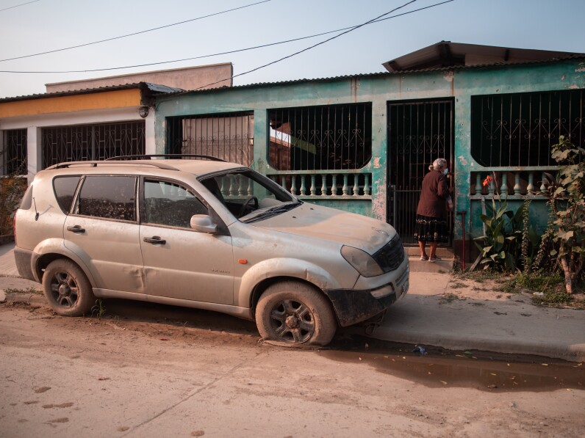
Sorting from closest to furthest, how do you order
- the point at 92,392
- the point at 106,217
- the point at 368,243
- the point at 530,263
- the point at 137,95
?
1. the point at 92,392
2. the point at 368,243
3. the point at 106,217
4. the point at 530,263
5. the point at 137,95

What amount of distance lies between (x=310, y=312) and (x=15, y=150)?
1140cm

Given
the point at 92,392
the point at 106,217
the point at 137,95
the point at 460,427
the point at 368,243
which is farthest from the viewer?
the point at 137,95

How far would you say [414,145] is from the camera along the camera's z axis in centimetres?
848

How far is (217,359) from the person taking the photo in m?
4.50

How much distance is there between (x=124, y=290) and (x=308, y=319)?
2.07 meters

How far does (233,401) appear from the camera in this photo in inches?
140

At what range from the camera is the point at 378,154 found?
27.7 feet

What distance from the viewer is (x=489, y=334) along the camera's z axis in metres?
4.88

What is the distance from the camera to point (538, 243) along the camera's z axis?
7.18 m

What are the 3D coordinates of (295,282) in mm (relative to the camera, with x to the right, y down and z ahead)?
(30, 585, 4613)

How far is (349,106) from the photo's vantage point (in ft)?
29.0

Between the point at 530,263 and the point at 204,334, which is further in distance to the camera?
the point at 530,263

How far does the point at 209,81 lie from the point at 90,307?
15.3m

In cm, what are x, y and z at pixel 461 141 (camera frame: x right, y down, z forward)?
(267, -122, 794)

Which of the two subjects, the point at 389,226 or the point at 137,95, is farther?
the point at 137,95

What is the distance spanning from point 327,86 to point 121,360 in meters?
6.03

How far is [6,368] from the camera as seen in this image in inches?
167

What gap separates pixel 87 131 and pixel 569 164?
10111 mm

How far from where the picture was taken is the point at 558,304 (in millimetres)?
5963

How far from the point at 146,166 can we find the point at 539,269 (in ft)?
17.6

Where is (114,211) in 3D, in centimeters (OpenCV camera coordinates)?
(-193, -8, 547)

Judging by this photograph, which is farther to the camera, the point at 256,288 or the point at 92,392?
the point at 256,288
